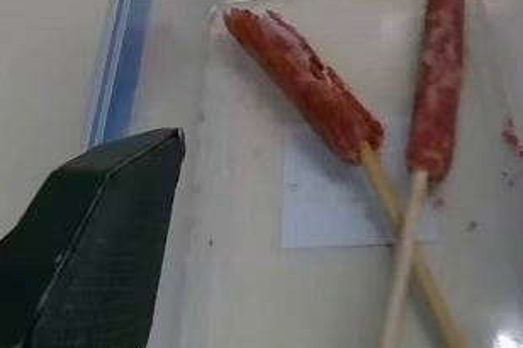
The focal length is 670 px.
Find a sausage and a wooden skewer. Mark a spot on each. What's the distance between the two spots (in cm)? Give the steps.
Sausage: pixel (311, 85), depth ~ 24.0 cm
Wooden skewer: pixel (447, 328), depth ~ 19.2 cm
Offset across the image ~ 8.3 cm
Depth offset = 24.0 - 19.2 = 4.8 cm
Total distance = sqrt(offset across the image**2 + depth offset**2) = sqrt(8.3**2 + 4.8**2) = 9.6 cm
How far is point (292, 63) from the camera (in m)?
0.25
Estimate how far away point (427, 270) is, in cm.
20.6
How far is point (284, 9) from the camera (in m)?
0.28
